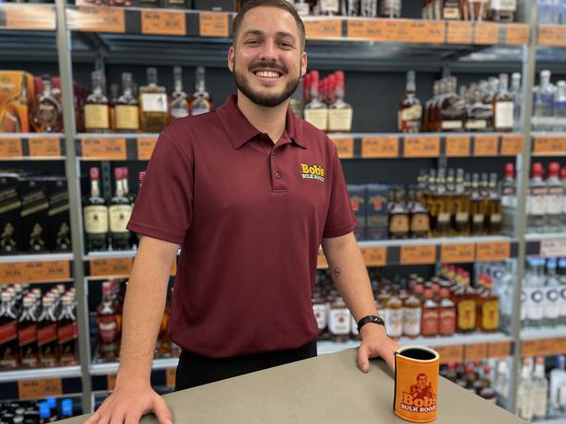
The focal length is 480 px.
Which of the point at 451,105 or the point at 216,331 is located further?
the point at 451,105

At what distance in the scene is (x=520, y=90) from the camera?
8.09 feet

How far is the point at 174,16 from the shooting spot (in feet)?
6.63

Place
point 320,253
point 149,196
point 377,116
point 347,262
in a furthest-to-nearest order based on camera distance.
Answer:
1. point 377,116
2. point 320,253
3. point 347,262
4. point 149,196

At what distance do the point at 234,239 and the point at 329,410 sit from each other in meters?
0.53

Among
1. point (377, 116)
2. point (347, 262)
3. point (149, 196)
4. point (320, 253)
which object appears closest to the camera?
point (149, 196)

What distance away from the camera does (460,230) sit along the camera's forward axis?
102 inches

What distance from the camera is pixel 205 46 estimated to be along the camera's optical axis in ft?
8.08

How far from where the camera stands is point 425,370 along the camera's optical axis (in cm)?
89

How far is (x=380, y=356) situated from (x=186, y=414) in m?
0.51

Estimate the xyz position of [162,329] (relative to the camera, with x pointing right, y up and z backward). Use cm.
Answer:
(-60, -58, -238)

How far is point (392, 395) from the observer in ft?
3.29

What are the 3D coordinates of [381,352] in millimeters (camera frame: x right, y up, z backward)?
(242, -345, -1164)

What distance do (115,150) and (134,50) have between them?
0.77m

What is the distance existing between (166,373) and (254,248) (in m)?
1.21

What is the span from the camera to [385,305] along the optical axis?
98.4 inches

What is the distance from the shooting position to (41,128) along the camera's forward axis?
7.17ft

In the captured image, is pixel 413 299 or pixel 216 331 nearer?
pixel 216 331

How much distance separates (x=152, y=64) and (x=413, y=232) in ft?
5.61

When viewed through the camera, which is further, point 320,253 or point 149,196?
point 320,253

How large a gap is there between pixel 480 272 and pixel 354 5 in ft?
5.98

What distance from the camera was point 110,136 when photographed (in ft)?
6.83

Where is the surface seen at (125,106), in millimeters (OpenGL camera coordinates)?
(-726, 485, -2191)
